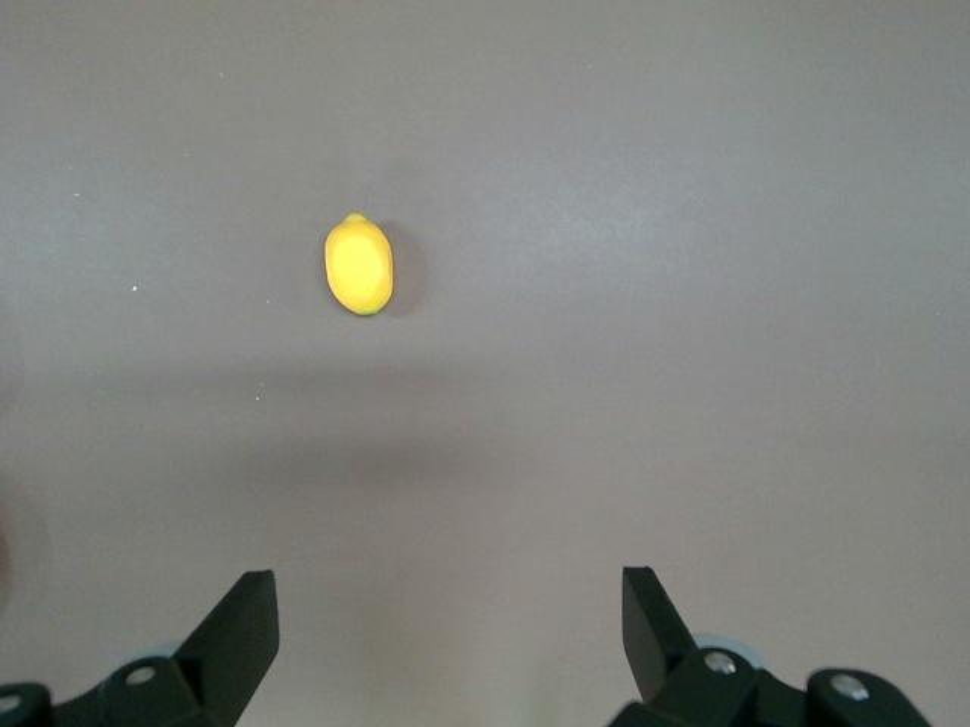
### How much should the hand move up or down, in its own frame, to line up with the lemon?
a. 11.2cm up
b. 11.2cm down
a. 11.2cm up

### Estimate how far from the lens the lemon is.
a. 89.7cm
b. 51.1cm
c. 29.1cm
d. 157.5cm
b. 51.1cm

### To center the gripper on the lemon, go left or right?
a. left
b. right
a. left

